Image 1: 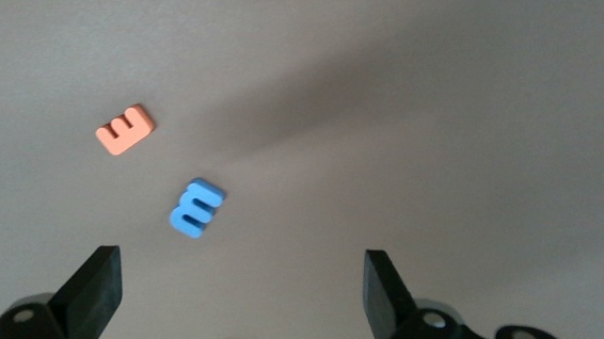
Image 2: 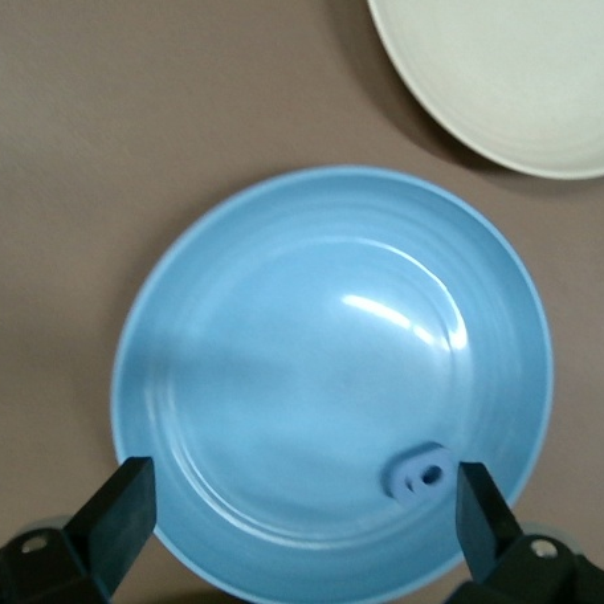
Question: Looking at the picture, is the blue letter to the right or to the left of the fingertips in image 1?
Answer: left

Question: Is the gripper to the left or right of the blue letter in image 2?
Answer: left

